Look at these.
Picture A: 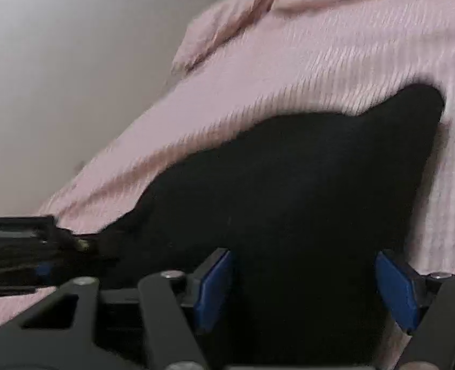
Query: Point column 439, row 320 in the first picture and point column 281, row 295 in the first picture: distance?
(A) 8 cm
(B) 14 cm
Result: (A)
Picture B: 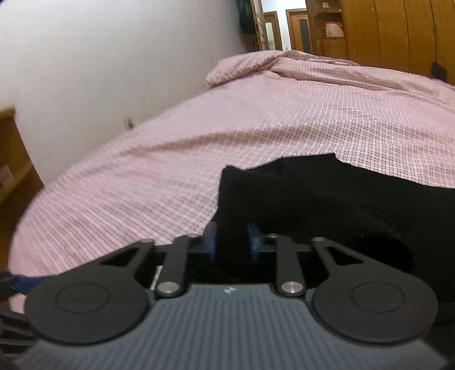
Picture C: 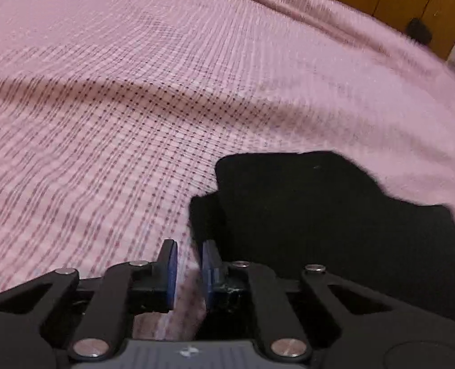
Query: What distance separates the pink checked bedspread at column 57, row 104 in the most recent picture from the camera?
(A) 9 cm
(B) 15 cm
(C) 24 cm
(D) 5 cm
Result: (C)
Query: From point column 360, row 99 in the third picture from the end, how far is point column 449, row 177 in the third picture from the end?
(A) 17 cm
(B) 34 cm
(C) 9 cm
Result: (A)
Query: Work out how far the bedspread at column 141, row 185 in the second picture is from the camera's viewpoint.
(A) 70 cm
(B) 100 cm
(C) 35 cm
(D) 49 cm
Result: (C)
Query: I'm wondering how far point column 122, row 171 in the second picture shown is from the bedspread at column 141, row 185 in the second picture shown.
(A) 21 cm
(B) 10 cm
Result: (B)
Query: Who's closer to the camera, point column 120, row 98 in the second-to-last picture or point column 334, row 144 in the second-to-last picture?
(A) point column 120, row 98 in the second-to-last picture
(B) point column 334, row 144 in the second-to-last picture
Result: (B)
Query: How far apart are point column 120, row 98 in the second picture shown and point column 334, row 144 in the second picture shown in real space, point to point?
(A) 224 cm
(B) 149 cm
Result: (B)
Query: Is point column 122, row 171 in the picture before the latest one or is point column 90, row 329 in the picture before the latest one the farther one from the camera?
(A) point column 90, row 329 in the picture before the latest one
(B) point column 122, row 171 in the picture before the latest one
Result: (B)
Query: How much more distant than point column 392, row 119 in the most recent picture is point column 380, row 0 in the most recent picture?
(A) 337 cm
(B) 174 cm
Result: (B)
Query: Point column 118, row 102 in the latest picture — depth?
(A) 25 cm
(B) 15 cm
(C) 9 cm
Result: (A)
